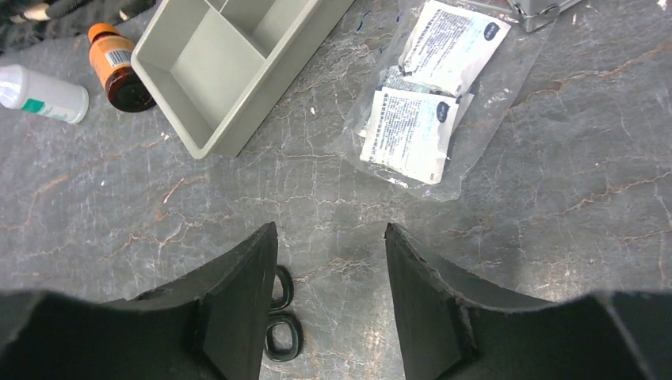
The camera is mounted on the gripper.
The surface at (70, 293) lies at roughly 15 in from the camera.
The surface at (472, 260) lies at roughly 7 in from the camera.
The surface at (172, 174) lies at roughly 12 in from the camera.
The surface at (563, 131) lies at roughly 7 in from the camera.
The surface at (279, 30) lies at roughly 11 in from the camera.
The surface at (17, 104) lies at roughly 14 in from the camera.
